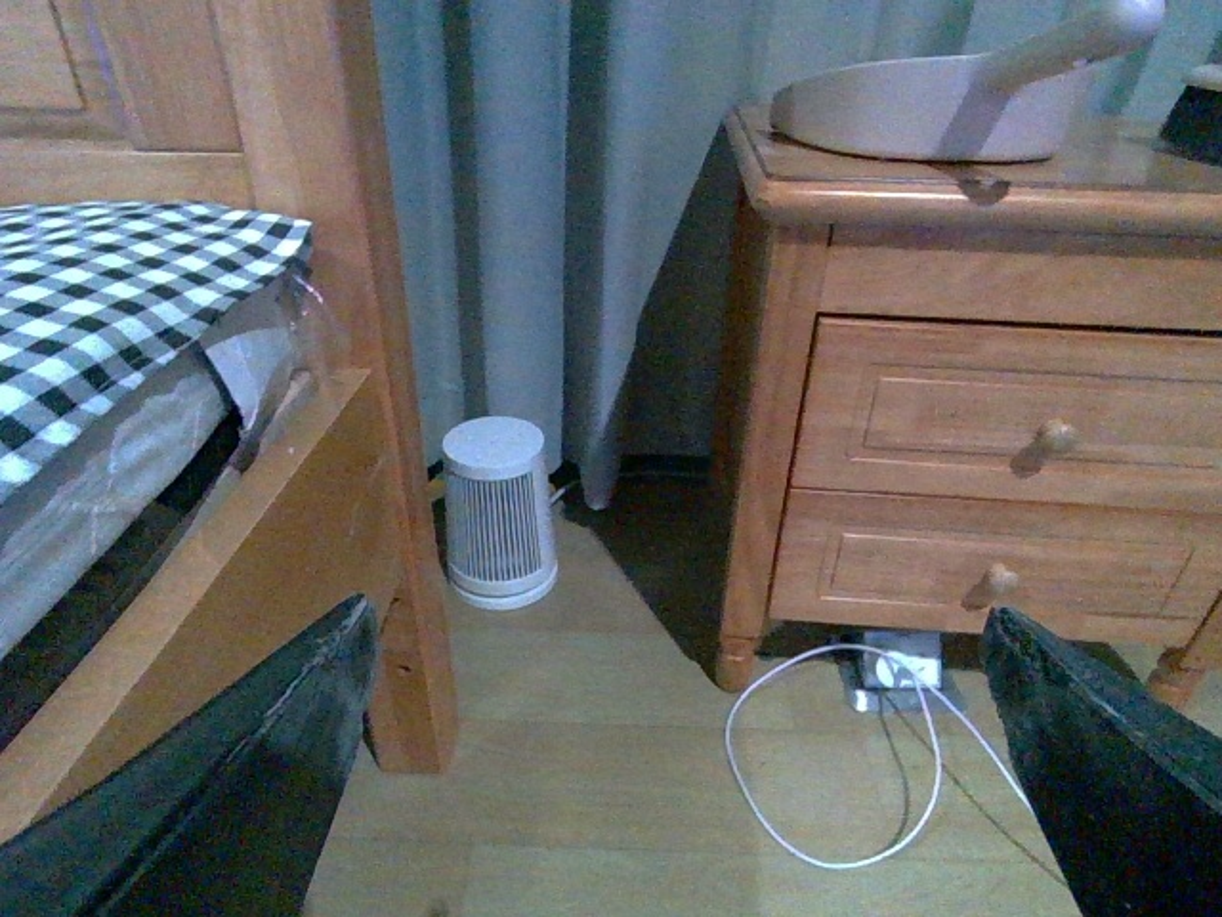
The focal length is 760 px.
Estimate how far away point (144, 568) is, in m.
0.297
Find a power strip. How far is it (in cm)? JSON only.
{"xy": [900, 673], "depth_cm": 79.3}
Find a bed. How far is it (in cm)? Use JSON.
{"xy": [134, 384], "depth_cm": 28.7}
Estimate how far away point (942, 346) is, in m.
0.559
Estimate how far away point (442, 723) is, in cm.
67.6
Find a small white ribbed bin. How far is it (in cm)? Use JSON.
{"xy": [497, 512], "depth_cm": 86.5}
